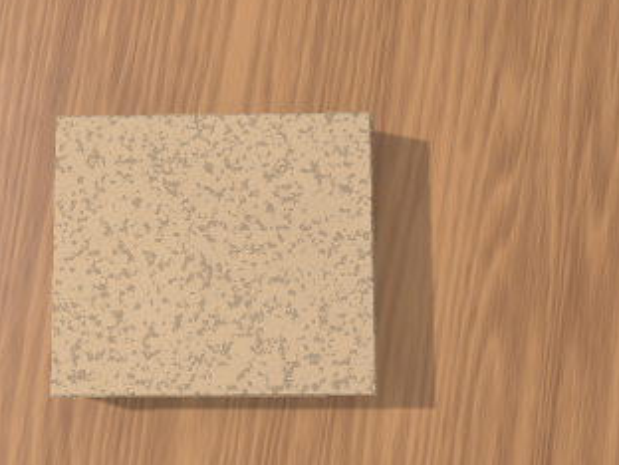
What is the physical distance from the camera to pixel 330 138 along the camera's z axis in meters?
0.241

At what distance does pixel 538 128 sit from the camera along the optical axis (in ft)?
0.871

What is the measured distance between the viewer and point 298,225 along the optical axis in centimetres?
23.7

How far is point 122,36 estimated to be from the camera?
0.264m

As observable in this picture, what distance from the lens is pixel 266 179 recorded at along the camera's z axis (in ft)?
0.784

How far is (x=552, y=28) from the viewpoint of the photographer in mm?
270

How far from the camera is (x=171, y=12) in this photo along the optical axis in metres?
0.266

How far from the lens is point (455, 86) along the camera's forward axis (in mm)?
266
